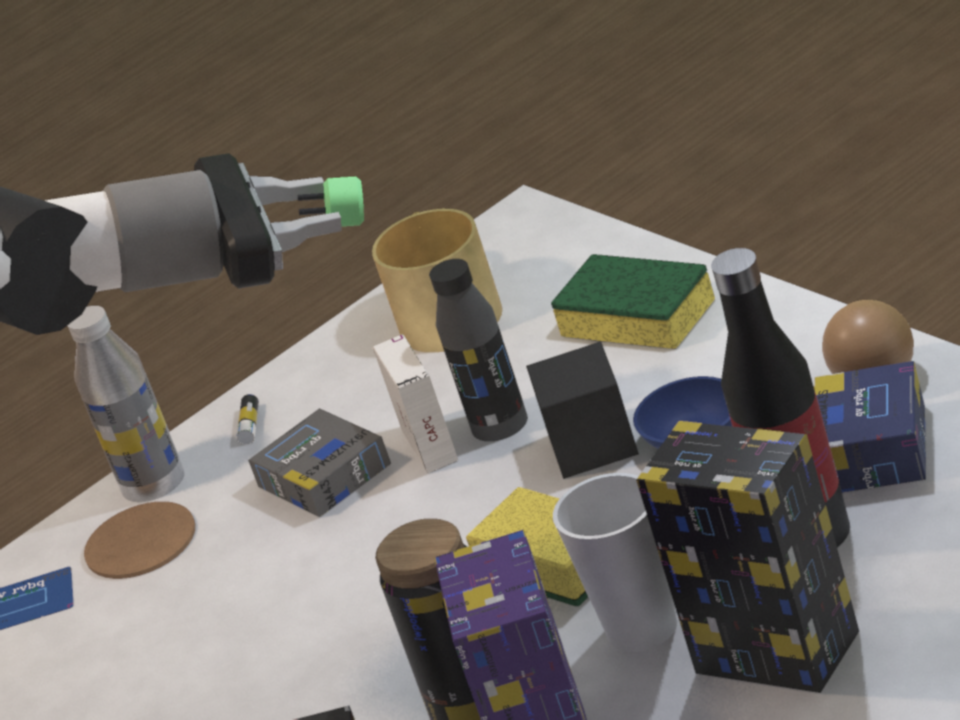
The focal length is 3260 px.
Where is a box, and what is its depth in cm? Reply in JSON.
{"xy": [749, 554], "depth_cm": 207.6}
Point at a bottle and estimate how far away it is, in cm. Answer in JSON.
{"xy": [476, 354], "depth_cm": 242.0}
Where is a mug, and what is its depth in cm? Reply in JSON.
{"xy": [413, 263], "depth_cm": 263.0}
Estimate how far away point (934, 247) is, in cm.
370.9
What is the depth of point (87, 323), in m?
2.454
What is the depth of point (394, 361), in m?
2.440
